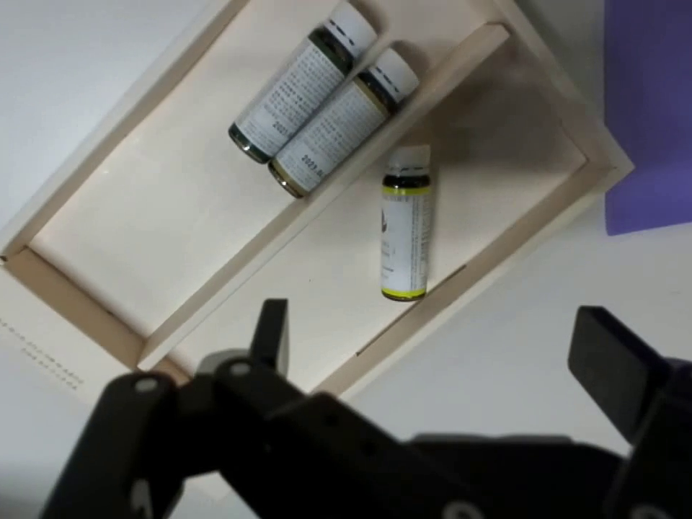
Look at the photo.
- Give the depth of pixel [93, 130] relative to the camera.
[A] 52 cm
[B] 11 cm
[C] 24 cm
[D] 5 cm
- C
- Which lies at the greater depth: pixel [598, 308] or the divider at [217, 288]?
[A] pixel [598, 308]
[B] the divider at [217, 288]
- B
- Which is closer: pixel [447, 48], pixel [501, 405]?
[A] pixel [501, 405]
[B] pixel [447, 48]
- B
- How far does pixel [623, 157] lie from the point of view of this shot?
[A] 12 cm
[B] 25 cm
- B
